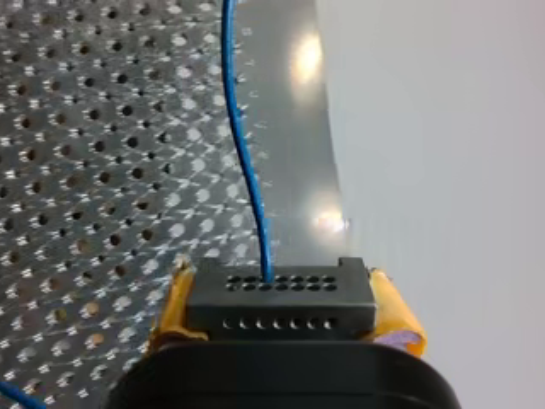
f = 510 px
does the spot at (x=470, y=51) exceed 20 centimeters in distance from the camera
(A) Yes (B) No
(A)
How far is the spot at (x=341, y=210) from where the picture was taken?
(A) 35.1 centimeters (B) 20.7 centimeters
(A)
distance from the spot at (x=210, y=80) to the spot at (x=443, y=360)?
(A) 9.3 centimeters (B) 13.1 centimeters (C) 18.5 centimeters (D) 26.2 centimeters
(D)
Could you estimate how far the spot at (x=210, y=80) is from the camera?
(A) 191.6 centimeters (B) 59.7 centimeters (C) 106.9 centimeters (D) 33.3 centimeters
(D)
